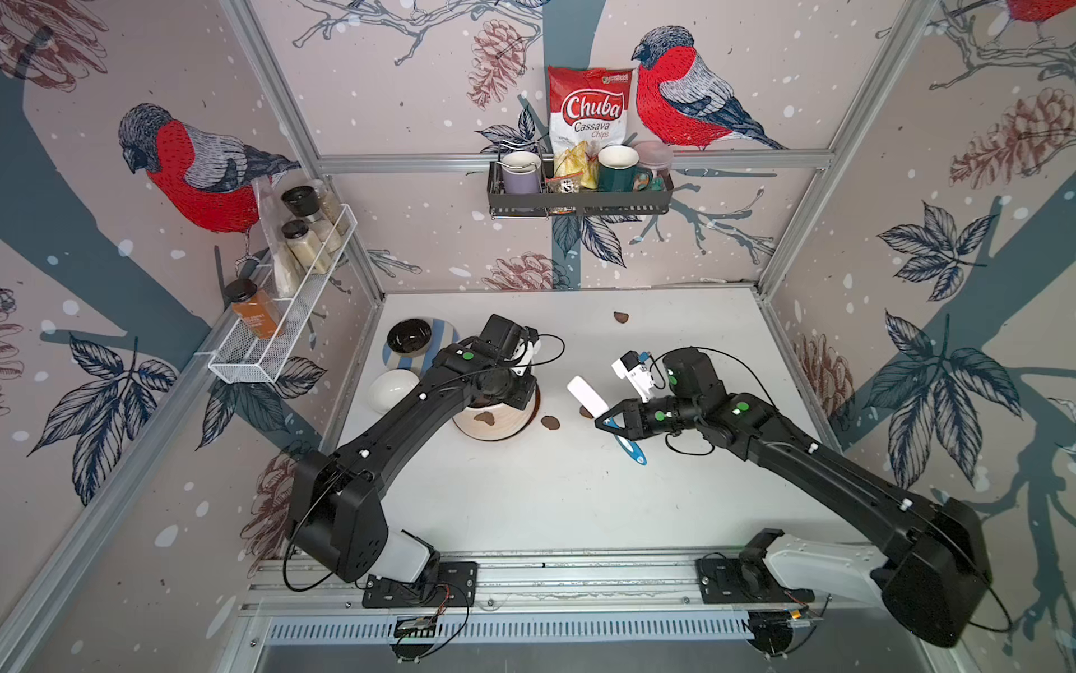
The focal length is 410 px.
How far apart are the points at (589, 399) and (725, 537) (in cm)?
39.8
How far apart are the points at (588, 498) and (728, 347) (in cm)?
56.2
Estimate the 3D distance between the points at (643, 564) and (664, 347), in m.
0.526
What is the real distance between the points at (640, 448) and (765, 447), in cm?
22.0
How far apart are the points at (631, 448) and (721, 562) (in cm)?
30.2
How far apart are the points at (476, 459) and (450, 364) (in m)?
0.411
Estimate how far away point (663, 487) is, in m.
0.865
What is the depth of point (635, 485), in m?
0.864
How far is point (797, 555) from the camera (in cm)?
59.2
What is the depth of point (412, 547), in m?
0.603
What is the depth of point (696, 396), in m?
0.593
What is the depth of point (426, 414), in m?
0.507
